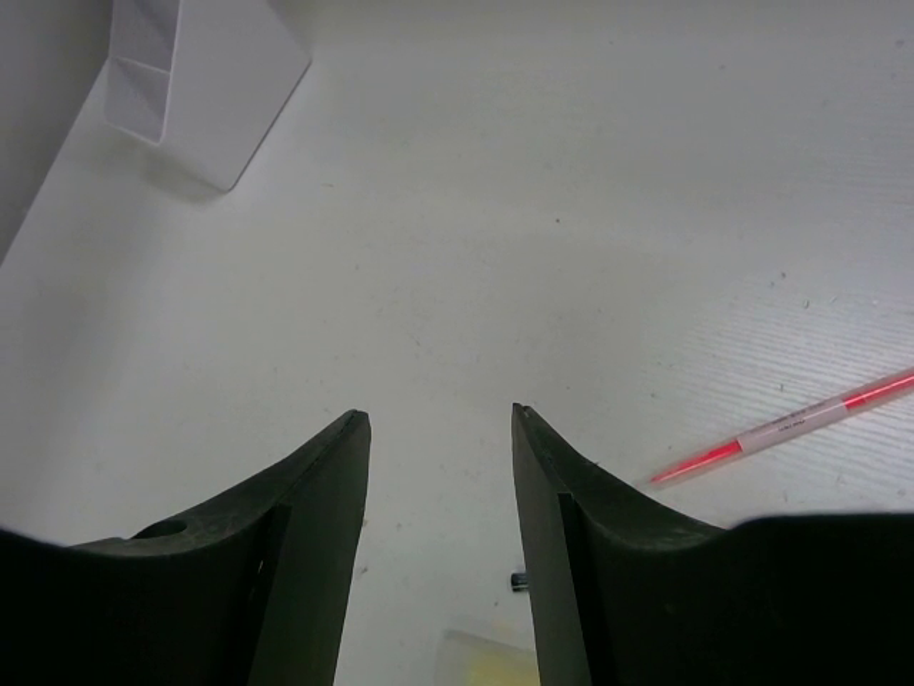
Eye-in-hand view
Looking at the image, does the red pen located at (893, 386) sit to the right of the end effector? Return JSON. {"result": true}
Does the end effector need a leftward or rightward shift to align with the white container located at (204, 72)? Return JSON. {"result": "left"}
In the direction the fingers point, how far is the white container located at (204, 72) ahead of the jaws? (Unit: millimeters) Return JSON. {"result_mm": 342}
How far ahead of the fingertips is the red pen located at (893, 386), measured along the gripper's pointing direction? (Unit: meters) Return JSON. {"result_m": 0.07}
